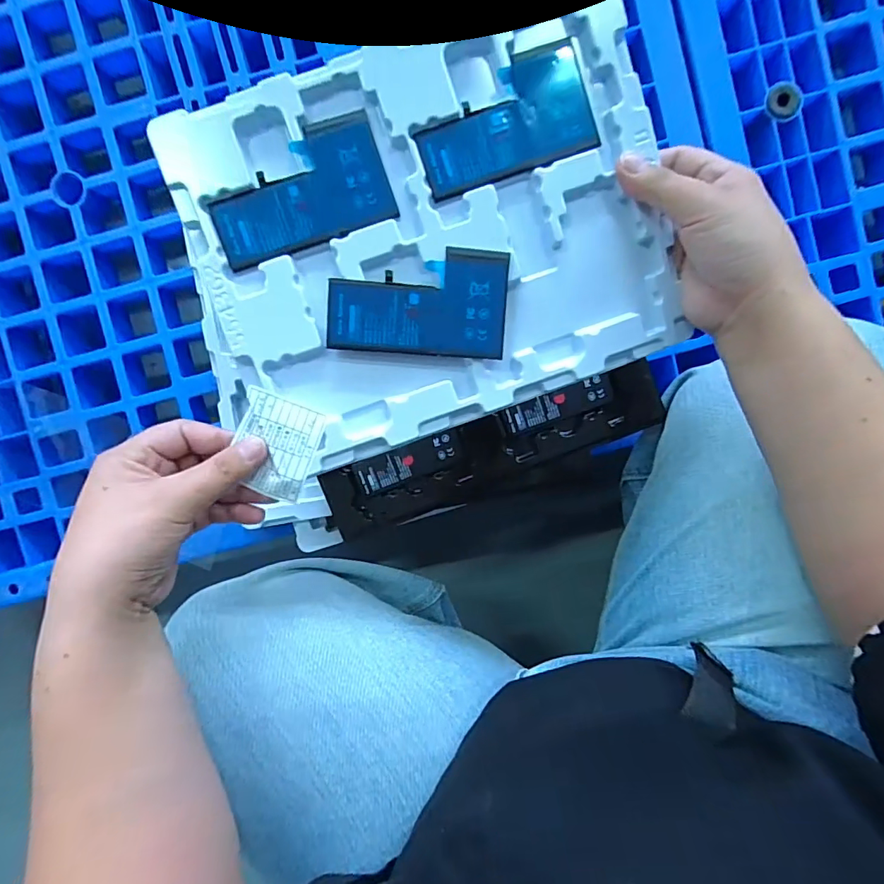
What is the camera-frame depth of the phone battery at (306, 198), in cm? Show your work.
Opposite edges: (212, 224), (384, 165)
Physical span across the line of sight ≈ 10.5 cm
Span in the image = √((384 - 212)² + (224 - 165)²) = 182 px
Focal length ≈ 480 px
Distance from the camera = focal length · physical span / span in the image = 480 · 10.5 / 182 = 27.7 cm
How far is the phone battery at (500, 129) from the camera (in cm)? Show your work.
Opposite edges: (417, 151), (587, 93)
Physical span across the line of sight ≈ 10.4 cm
Span in the image = √((587 - 417)² + (151 - 93)²) = 180 px
Distance from the camera = focal length · physical span / span in the image = 480 · 10.4 / 180 = 27.7 cm
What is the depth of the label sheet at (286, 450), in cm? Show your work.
Opposite edges: (292, 401), (253, 492)
Physical span across the line of sight ≈ 5.8 cm
Span in the image = √((292 - 253)² + (492 - 401)²) = 99 px
Distance from the camera = focal length · physical span / span in the image = 480 · 5.8 / 99 = 28.1 cm
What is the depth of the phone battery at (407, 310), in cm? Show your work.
Opposite edges: (327, 294), (506, 307)
Physical span across the line of sight ≈ 10.5 cm
Span in the image = √((506 - 327)² + (307 - 294)²) = 179 px
Distance from the camera = focal length · physical span / span in the image = 480 · 10.5 / 179 = 28.2 cm
